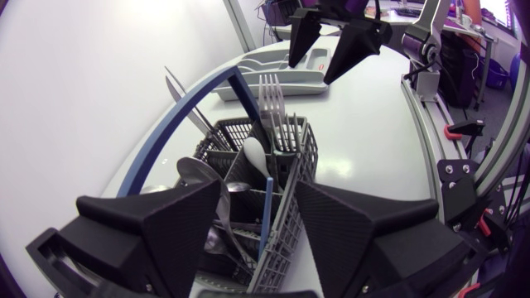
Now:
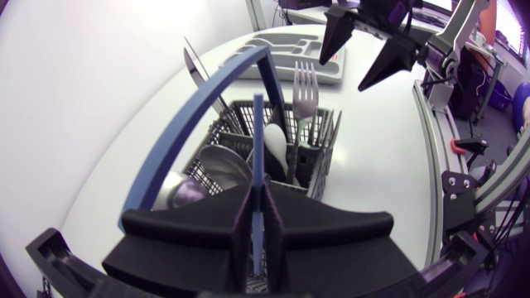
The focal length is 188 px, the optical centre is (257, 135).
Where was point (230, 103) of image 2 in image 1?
[215, 123]
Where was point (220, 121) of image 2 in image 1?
[206, 140]
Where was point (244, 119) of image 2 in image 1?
[231, 137]
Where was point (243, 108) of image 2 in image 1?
[228, 127]
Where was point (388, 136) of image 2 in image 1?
[379, 137]
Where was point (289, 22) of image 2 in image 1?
[279, 39]
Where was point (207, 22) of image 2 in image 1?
[199, 49]
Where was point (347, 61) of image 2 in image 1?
hidden
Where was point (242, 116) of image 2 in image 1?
[228, 134]
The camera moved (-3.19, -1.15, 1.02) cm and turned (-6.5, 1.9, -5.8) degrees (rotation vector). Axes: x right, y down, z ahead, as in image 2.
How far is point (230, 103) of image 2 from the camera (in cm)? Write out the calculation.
Match in image 1: (215, 123)
Lens distortion: small
With the camera's turn undone = (215, 123) rotated by (6.5, -1.9, 5.8) degrees = (210, 97)
Disparity in x = 210 - 230 = -20 px
Pixels from centre = 210 - 257 = -47 px
Depth = (focal length × move right - pixels from centre × move ahead) / disparity = (188 × (-3.19) - (-47) × 1.02) / (-20) = (-599.72 - (-47.94)) / (-20) = -551.78 / (-20) = 27.6 cm
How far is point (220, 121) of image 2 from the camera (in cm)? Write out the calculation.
Match in image 1: (206, 140)
Lens distortion: small
With the camera's turn undone = (206, 140) rotated by (6.5, -1.9, 5.8) degrees = (200, 113)
Disparity in x = 200 - 220 = -20 px
Pixels from centre = 200 - 257 = -57 px
Depth = (focal length × move right - pixels from centre × move ahead) / disparity = (188 × (-3.19) - (-57) × 1.02) / (-20) = (-599.72 - (-58.14)) / (-20) = -541.58 / (-20) = 27.1 cm
